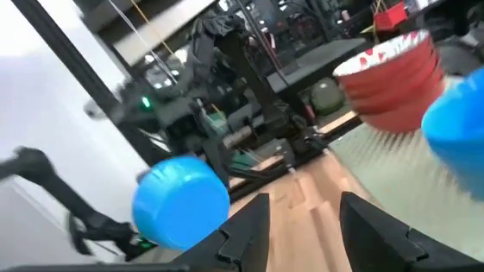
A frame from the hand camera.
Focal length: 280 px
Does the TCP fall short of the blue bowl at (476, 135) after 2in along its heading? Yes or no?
Yes
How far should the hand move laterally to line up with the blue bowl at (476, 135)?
Right: 11.3cm
